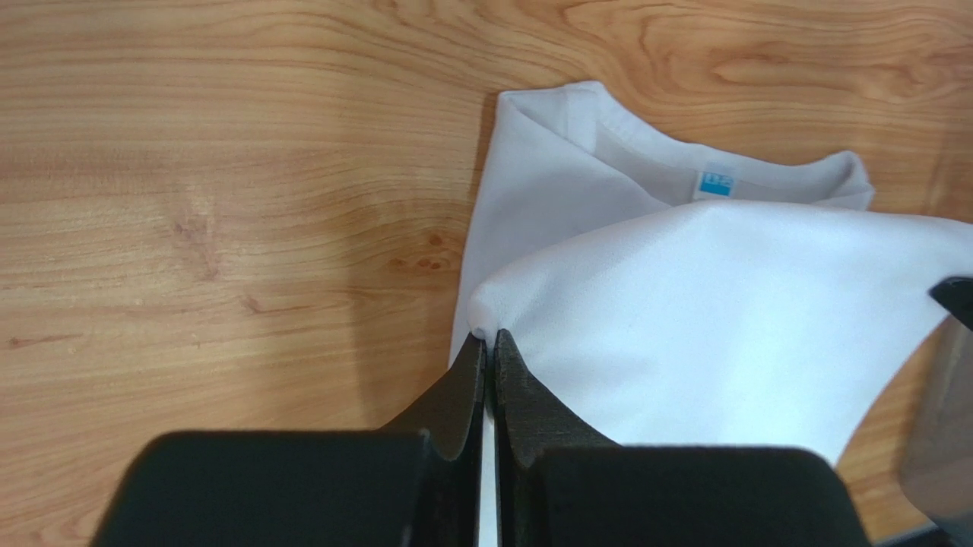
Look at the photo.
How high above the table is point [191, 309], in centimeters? It's 0.0 cm up.
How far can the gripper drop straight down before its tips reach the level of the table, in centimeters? The drop is 7.6 cm.
